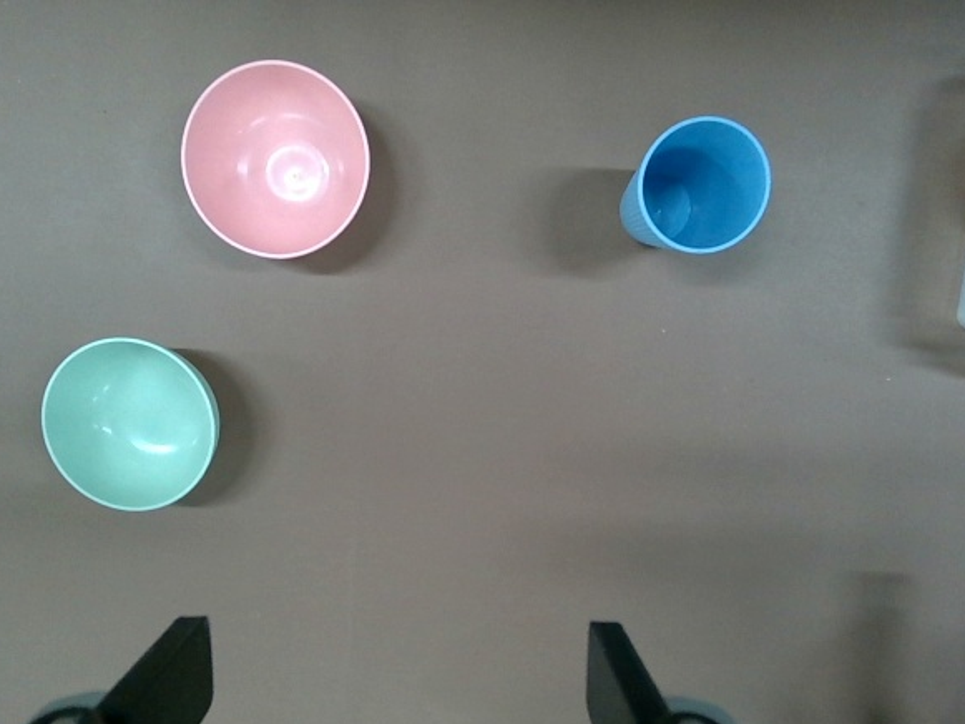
the bowl at pixel column 274, row 145 from gripper fingertips (meters) = 0.435
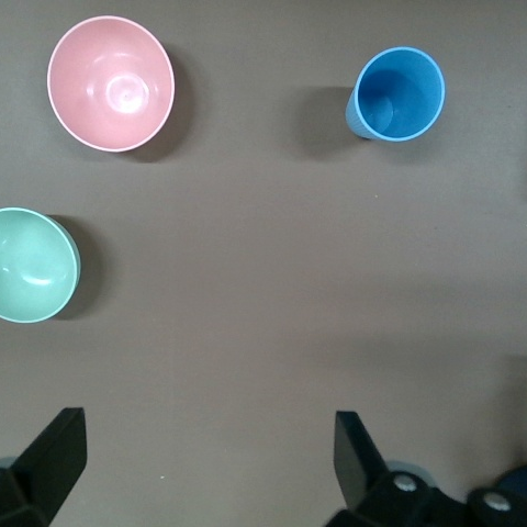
the bowl at pixel column 111, row 85 from gripper fingertips (meters) = 0.440
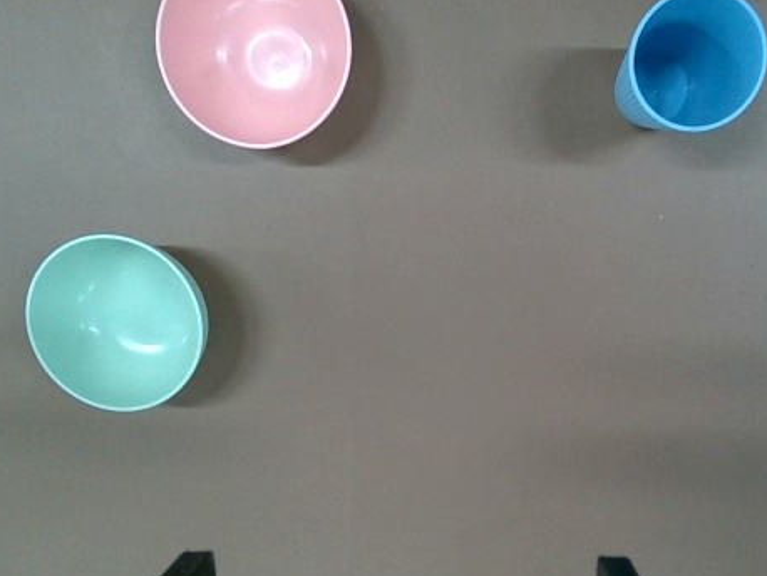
the bowl at pixel column 255, row 47 from gripper fingertips (meters) = 0.441
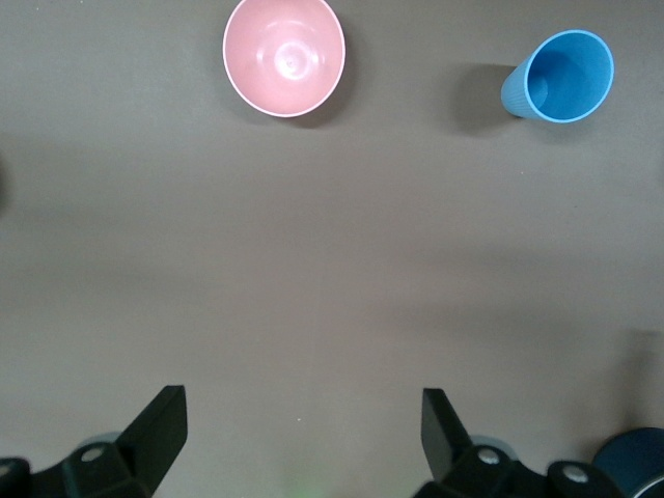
the bowl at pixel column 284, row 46 from gripper fingertips (meters) = 0.438
